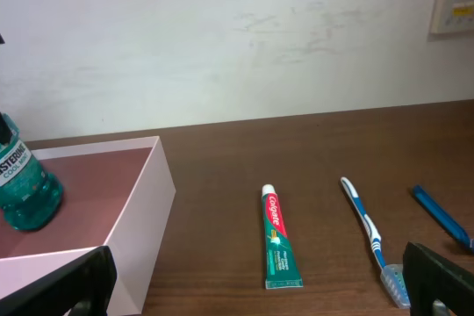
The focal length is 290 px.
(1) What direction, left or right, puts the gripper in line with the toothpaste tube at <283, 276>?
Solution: Pretty sure it's right.
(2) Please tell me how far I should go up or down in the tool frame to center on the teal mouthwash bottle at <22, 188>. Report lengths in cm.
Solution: The TCP, moving up or down in the end effector's frame to center on the teal mouthwash bottle at <22, 188>, needs to go 9.9 cm down.
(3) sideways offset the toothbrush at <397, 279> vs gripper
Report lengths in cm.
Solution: 4.5 cm right to line up with the toothbrush at <397, 279>.
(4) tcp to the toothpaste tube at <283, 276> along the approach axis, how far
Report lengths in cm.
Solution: Roughly 12.6 cm.
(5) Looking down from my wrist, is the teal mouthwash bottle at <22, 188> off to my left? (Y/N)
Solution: Y
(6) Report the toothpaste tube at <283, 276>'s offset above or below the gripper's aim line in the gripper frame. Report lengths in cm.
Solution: The up/down move of the end effector in its own frame that lines it up with the toothpaste tube at <283, 276> is 14.3 cm down.
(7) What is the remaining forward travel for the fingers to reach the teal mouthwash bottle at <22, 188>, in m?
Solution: 0.210 m along the approach axis.
